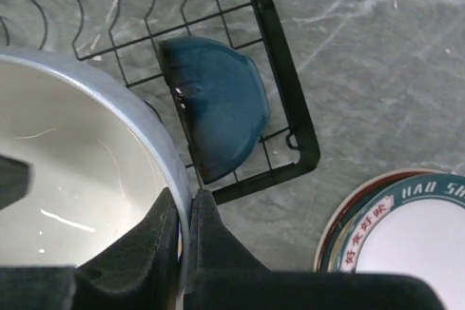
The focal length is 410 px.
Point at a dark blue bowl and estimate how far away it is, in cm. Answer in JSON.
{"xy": [211, 74], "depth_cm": 29.3}
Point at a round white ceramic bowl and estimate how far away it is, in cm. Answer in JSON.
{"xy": [23, 103], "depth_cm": 15.6}
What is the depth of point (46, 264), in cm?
18.2
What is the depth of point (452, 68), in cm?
44.4
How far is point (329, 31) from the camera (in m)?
0.428
